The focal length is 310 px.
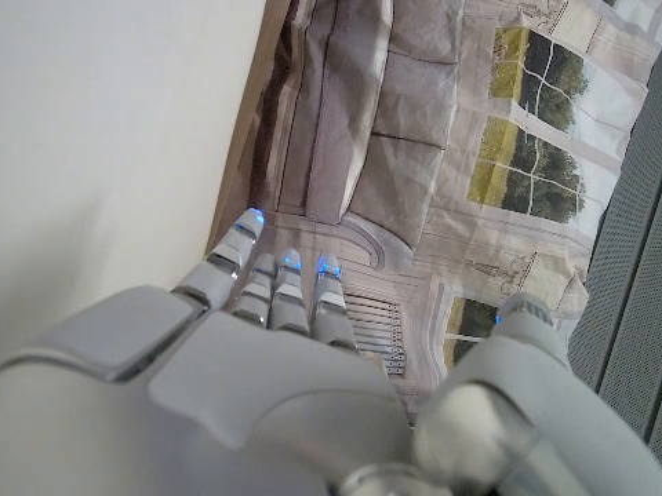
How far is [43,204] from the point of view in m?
0.16

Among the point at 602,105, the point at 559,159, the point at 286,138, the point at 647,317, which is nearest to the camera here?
the point at 286,138

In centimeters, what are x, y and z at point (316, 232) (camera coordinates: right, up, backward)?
(-2.7, 2.6, -56.0)

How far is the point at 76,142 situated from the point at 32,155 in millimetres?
27

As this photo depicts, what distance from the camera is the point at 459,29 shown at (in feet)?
2.10

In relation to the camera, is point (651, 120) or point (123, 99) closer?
point (123, 99)

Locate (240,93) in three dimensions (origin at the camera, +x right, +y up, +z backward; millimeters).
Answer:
(-121, 192, -418)

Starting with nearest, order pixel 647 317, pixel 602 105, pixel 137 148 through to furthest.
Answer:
pixel 137 148, pixel 602 105, pixel 647 317

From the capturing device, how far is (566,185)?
0.63 metres

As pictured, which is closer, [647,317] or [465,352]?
[465,352]

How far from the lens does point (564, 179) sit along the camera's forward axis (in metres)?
0.63

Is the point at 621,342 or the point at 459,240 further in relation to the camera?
the point at 621,342

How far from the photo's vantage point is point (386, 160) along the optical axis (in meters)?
0.61

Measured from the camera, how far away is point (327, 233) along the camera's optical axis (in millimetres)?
566

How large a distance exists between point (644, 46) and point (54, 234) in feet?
3.69

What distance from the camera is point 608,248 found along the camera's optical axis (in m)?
1.38

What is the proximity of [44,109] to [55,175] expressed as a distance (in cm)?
3.2

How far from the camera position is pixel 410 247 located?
2.065ft

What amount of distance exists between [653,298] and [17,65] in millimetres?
1723

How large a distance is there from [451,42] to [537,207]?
34.7 cm

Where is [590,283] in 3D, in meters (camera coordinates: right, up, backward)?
(1.152, -0.146, -1.394)

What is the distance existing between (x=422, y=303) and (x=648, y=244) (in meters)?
1.24

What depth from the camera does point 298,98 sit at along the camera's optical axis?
584 millimetres
